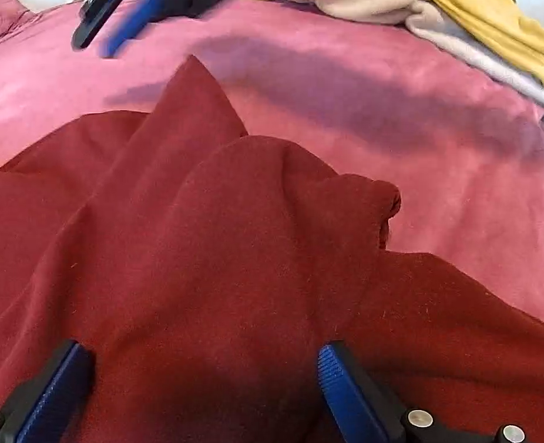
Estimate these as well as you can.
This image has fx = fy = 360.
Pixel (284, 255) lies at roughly 0.126 meters from the camera.
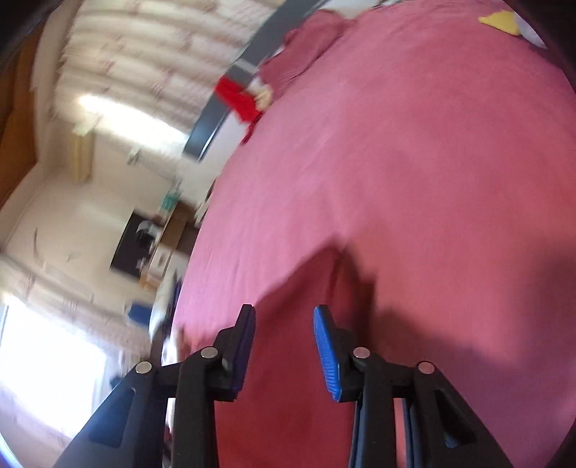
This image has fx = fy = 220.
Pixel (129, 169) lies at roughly 1.952 meters from the camera.
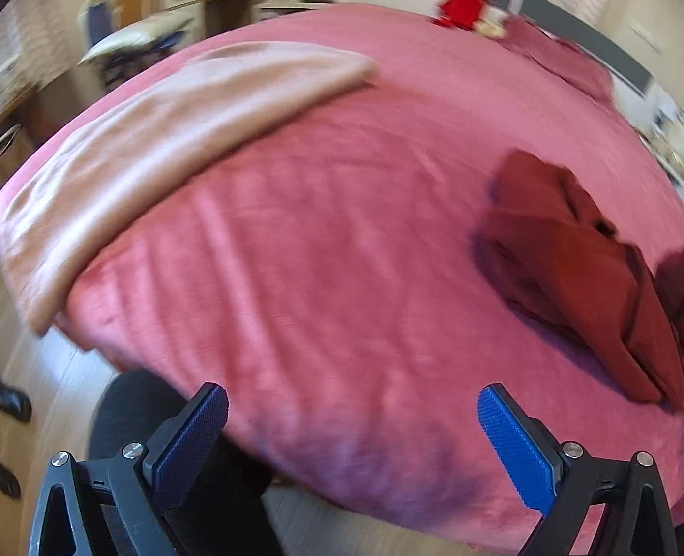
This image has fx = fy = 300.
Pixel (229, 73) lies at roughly 0.307 meters from the camera.
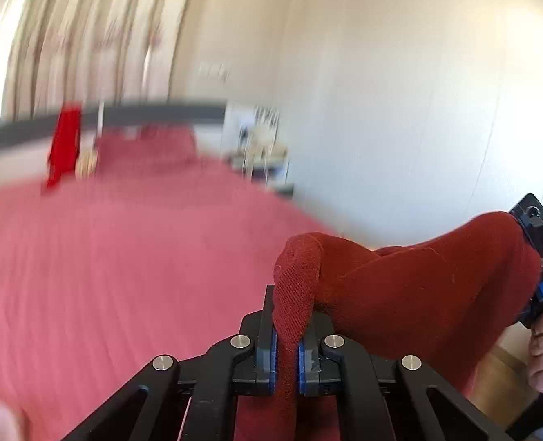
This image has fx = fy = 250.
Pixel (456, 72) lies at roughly 0.901 meters from the camera.
